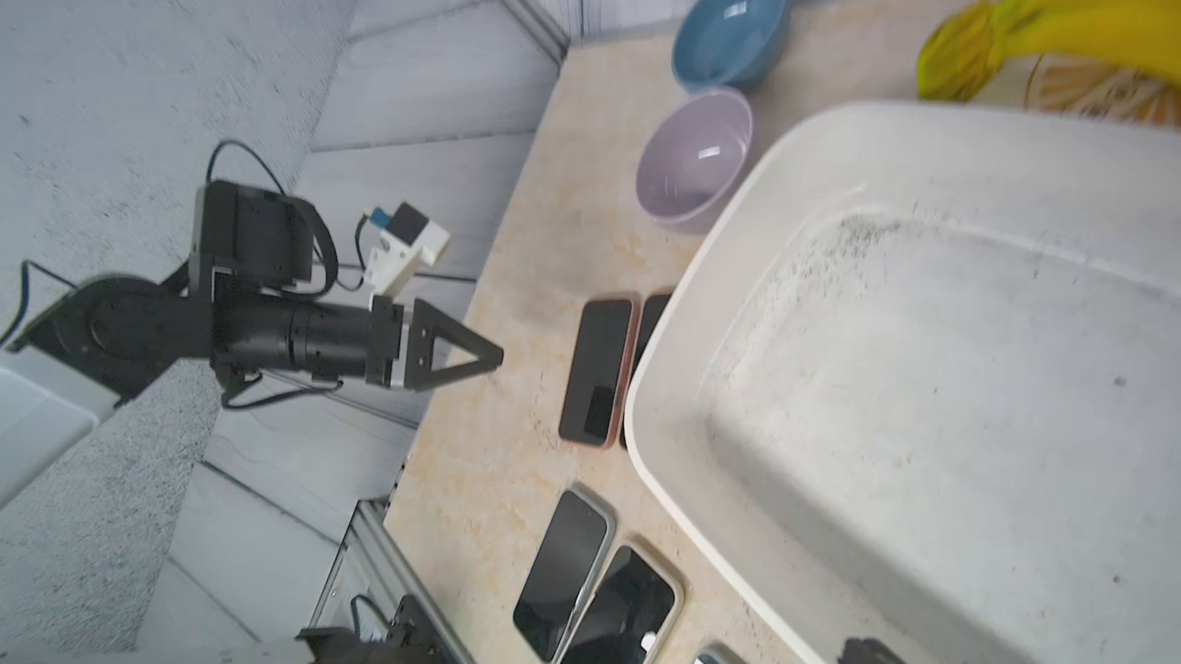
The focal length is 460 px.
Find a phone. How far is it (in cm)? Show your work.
Pixel: (577, 542)
Endpoints: (531, 646), (594, 500)
Apparent size = √((594 − 531)² + (646 − 500)²) = 159 px
True size ≈ 15.0 cm
Distance = focal length × true size ÷ apparent size = 460 × 15.0 ÷ 159 = 43.4 cm
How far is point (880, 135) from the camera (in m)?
0.31
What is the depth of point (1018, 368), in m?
0.28
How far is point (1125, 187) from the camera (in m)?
0.23
